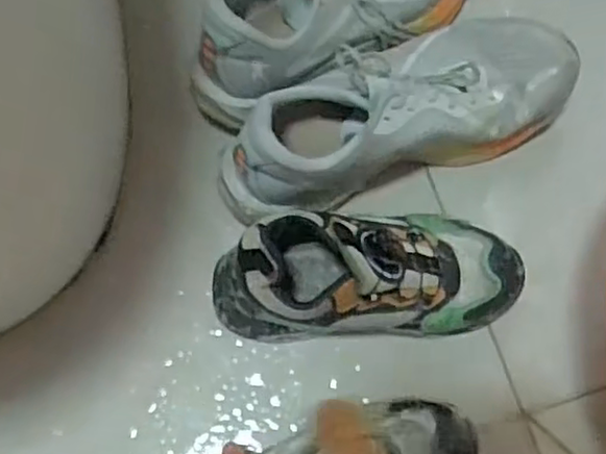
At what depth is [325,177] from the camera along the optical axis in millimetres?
483

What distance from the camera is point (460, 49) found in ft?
1.80

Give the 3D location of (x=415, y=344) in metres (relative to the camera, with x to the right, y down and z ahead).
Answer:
(0.085, 0.088, 0.532)

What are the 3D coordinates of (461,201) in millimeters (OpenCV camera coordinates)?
(126, -20, 560)

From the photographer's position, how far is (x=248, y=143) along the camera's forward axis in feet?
1.54

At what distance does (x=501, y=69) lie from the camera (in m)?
0.54

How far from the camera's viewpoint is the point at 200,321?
1.733ft

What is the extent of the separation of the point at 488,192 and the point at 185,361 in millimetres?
269

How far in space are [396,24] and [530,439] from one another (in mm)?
332

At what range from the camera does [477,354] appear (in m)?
0.52

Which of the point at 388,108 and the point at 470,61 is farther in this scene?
the point at 470,61

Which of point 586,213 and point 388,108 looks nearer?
point 388,108

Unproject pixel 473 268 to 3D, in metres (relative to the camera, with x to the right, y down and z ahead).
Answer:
(0.120, 0.029, 0.497)

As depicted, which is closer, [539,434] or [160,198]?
[539,434]

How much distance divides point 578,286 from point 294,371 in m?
0.22

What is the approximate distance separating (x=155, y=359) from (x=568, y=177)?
34.4 centimetres

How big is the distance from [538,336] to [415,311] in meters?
0.11

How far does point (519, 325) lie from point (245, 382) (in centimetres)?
20.9

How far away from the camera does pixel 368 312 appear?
1.577ft

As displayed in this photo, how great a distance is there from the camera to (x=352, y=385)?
0.53 m

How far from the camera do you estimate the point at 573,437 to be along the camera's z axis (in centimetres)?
49.9
